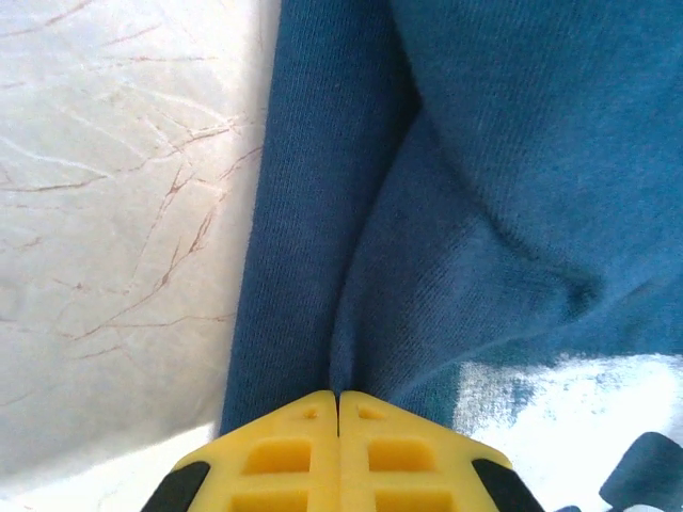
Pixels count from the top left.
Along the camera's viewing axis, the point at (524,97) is 73 mm out.
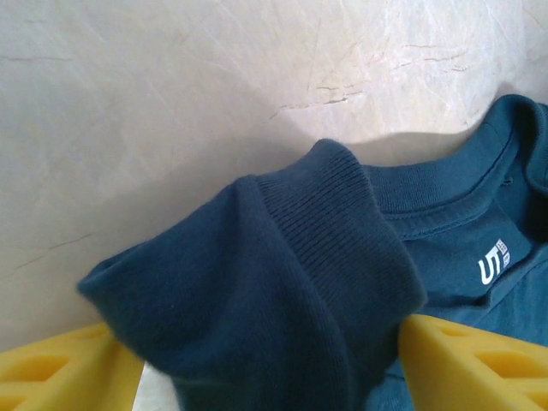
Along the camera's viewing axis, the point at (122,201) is 85 mm out.
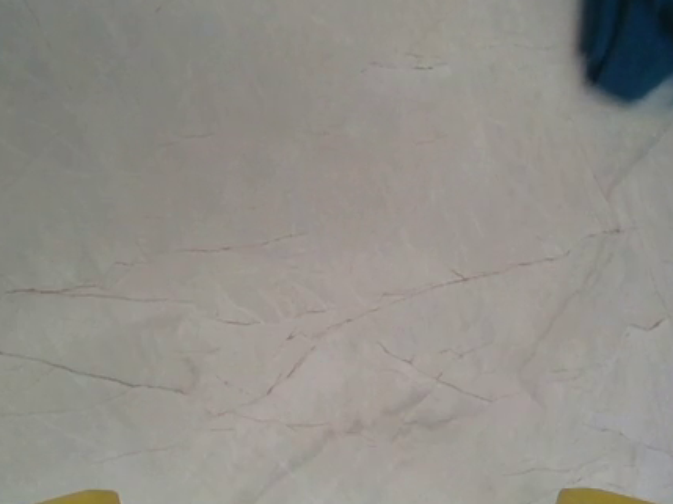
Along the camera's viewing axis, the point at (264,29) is 198 mm out.
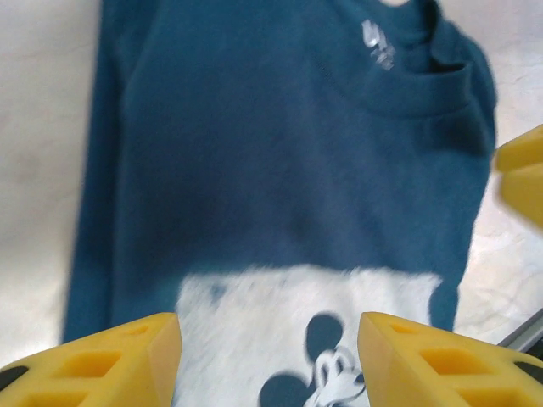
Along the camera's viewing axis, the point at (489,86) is 229 mm out.
